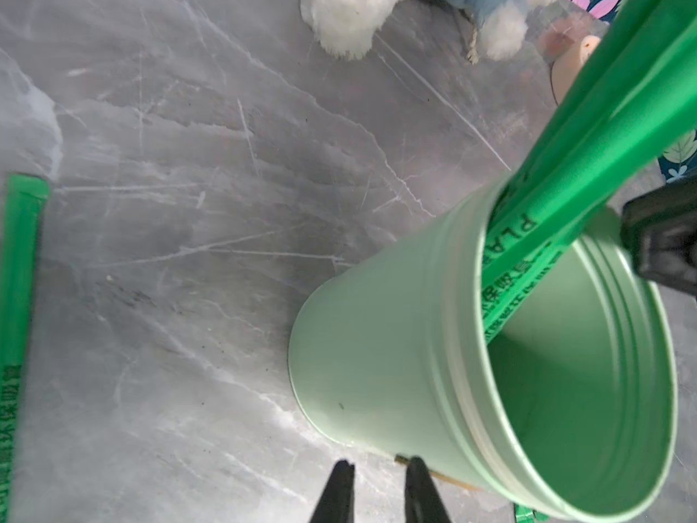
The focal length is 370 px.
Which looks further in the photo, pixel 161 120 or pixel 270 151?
pixel 270 151

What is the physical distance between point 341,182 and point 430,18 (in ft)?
0.703

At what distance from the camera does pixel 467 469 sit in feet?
0.345

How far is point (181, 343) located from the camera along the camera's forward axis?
202 mm

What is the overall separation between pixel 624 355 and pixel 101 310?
23.8 cm

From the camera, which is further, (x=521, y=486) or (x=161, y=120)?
(x=161, y=120)

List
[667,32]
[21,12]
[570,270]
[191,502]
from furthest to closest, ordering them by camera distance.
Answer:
[21,12]
[191,502]
[570,270]
[667,32]

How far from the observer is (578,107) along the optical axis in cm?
8.4

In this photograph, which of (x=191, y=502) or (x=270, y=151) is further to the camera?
(x=270, y=151)

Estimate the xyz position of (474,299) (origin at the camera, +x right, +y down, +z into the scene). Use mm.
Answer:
(32, 9, 91)

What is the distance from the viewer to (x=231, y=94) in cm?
25.1

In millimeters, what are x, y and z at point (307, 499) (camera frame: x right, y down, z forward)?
(-22, 125, 208)

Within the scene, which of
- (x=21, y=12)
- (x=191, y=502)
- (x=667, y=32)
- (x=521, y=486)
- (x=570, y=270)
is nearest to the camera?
(x=667, y=32)

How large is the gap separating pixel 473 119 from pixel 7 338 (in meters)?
0.363

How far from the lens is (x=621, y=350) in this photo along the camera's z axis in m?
0.141

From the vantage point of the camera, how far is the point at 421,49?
345 millimetres

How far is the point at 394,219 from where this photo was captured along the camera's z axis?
28.2 centimetres

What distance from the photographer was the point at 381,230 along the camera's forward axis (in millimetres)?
275

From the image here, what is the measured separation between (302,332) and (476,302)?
13.5 centimetres

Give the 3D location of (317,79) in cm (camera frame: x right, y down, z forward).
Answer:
(-2.2, -12.8, 28.4)

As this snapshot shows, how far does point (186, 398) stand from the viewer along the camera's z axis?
0.197 metres

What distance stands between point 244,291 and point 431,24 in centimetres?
30.9

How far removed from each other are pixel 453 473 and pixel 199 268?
6.46 inches
